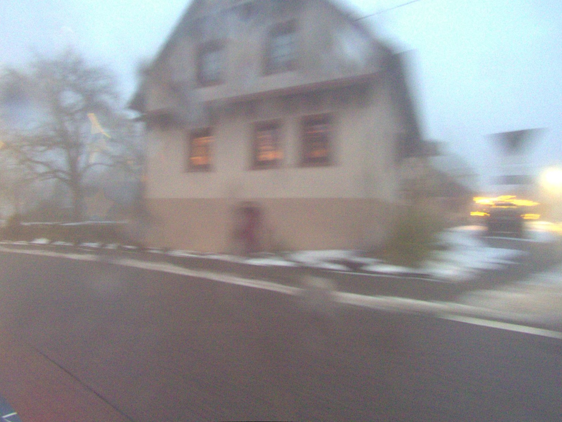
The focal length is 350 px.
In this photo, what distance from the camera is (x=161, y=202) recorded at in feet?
40.3

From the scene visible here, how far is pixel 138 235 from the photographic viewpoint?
499 inches

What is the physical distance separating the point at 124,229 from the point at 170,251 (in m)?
2.94

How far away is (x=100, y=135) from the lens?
21296mm

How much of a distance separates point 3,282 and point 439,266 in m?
9.09

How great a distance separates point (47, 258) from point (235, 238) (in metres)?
6.15

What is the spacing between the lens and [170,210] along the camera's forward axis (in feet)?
39.6

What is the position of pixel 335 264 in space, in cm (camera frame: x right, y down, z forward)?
(122, 117, 795)

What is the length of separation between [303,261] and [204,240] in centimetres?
407

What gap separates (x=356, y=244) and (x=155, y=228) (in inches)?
283

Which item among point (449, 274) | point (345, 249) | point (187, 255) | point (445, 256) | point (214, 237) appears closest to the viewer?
point (449, 274)

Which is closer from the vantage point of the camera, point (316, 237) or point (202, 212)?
point (316, 237)

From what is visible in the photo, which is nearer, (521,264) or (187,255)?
(521,264)

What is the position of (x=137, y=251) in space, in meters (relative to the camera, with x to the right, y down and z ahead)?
(-5.07, 1.39, 12.06)

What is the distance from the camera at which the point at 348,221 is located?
375 inches

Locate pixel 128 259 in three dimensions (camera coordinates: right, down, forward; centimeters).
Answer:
(-425, 132, 952)

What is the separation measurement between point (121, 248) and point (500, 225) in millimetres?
14789

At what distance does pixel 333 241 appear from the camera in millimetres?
9720

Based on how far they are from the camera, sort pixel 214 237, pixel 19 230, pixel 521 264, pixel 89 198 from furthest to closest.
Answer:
1. pixel 89 198
2. pixel 19 230
3. pixel 214 237
4. pixel 521 264

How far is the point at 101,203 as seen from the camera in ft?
86.5

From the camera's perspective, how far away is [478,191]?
8.18 m

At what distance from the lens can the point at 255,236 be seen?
11.1m

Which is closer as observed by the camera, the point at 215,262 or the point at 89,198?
the point at 215,262
